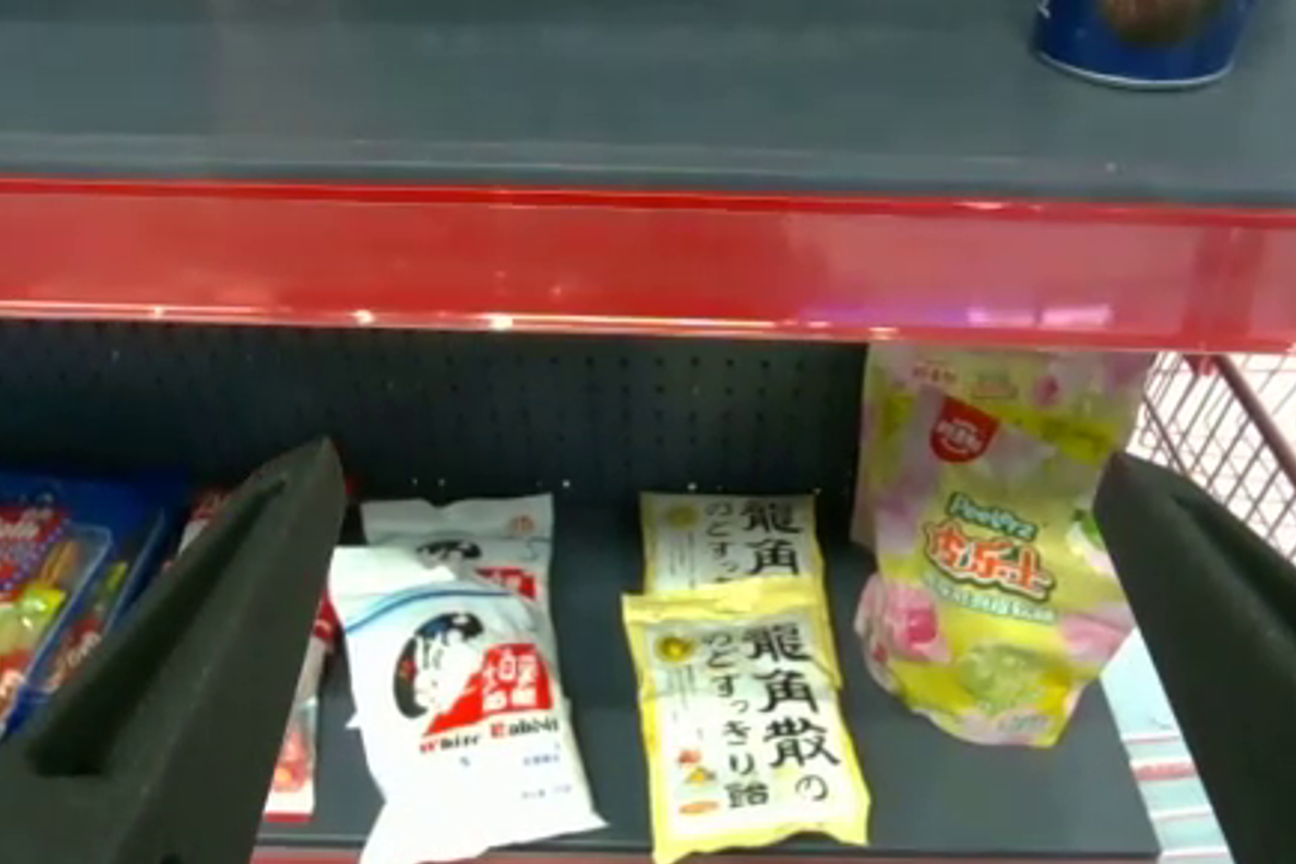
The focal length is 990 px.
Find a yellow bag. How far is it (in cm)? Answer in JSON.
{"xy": [758, 785], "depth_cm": 49.6}
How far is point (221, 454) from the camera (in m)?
0.640
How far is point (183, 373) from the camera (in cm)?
59.4
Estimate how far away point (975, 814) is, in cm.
51.3
